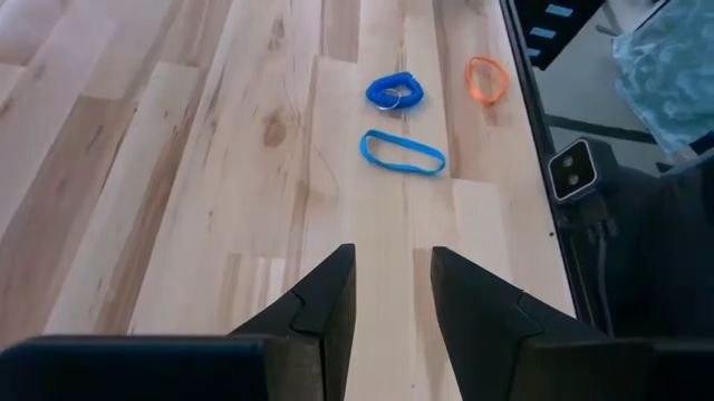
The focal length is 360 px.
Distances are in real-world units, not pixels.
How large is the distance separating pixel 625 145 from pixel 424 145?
1.90 m

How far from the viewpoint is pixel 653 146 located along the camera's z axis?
1.79m

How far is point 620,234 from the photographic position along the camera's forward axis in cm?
27.9

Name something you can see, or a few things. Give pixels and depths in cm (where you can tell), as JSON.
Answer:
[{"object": "flat blue band", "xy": [403, 153]}, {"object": "blue coil", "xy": [393, 91], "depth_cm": 35.1}]

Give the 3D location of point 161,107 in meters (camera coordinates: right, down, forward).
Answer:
(-0.161, -0.078, 0.291)

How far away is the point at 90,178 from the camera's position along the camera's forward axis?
253 millimetres

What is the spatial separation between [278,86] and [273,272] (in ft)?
0.57

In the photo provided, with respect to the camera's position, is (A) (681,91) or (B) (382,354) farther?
(A) (681,91)

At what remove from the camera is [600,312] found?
0.28 meters

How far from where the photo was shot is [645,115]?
6.156ft

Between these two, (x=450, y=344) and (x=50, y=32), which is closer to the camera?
(x=450, y=344)

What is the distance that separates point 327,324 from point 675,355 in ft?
0.15

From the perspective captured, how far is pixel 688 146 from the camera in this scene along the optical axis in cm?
175.5

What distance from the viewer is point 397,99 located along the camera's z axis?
338mm

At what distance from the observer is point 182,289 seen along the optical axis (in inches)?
9.16

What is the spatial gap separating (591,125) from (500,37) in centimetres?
165.2

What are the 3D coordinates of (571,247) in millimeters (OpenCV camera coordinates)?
(181, 38, 306)
